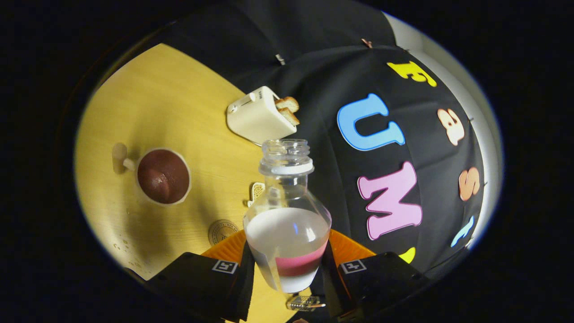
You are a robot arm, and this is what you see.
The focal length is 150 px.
Estimate the camera's range to the spot at (206, 146). 33.7 cm
Quick one: depth of the cream toaster at (259, 117)? 39.3 cm
What's the range from the camera to the round coaster at (222, 231)? 26.0 cm
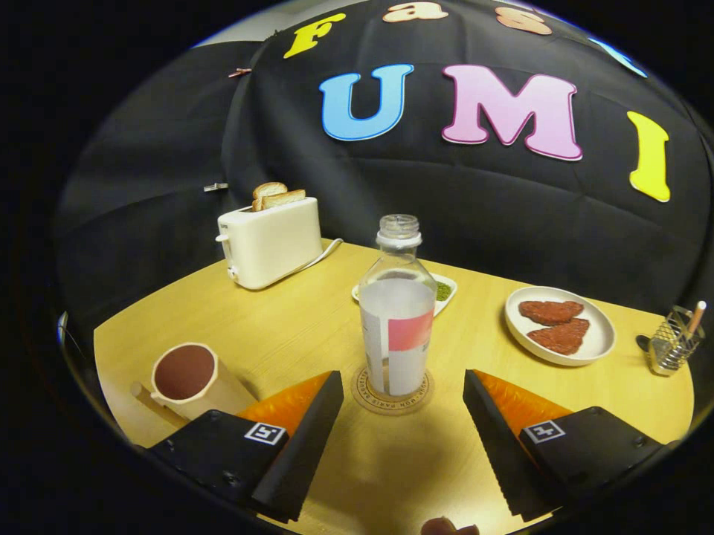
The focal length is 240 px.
Estimate the camera's range to the cream toaster at (271, 241). 45.7 cm
Quick one: depth of the round white plate at (598, 338)? 20.3 cm
What's the range from the camera to the light wooden desk at (282, 327)? 34.8 cm
